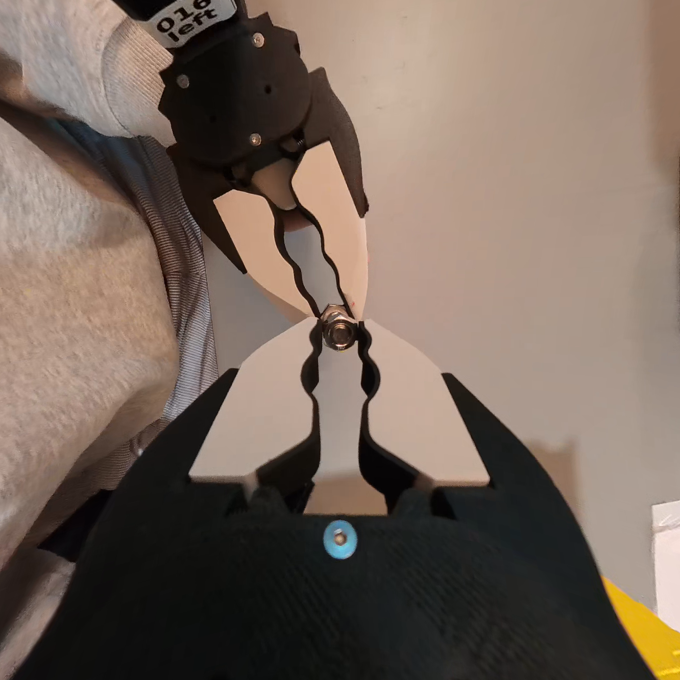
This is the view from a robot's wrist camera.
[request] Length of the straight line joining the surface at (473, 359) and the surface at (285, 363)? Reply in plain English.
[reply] roughly 248 mm
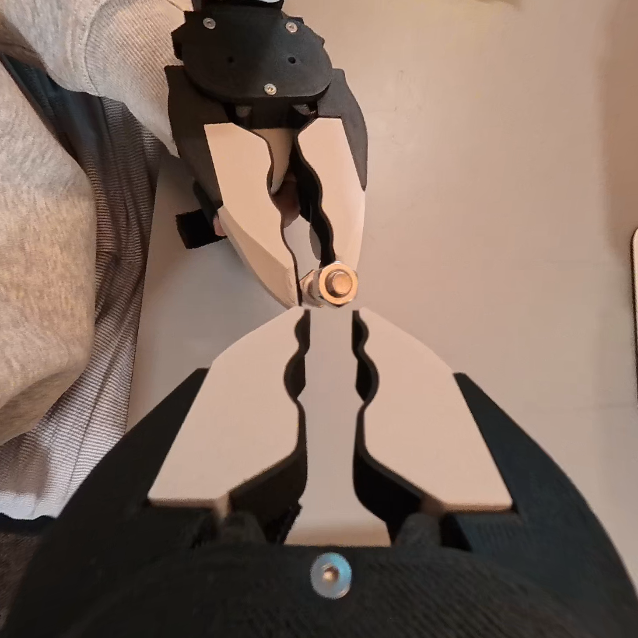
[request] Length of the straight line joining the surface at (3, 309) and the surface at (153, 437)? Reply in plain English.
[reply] roughly 188 mm
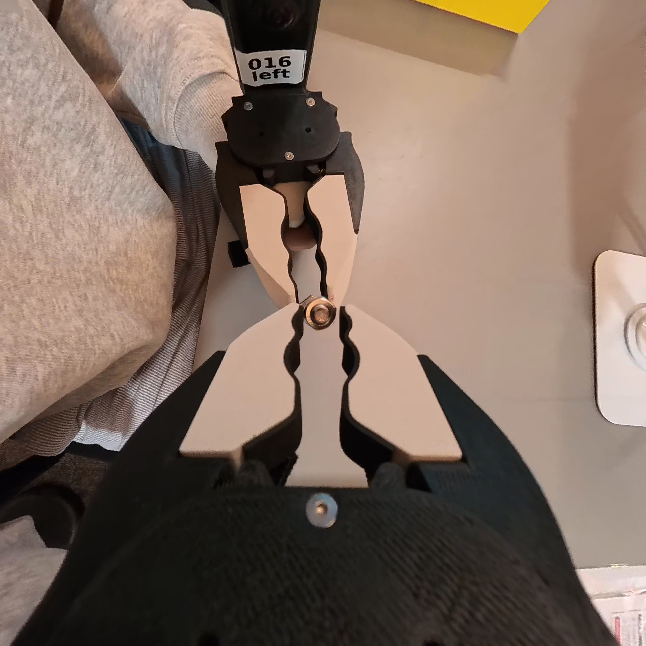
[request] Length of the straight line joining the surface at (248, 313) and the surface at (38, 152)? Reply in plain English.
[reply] roughly 179 mm
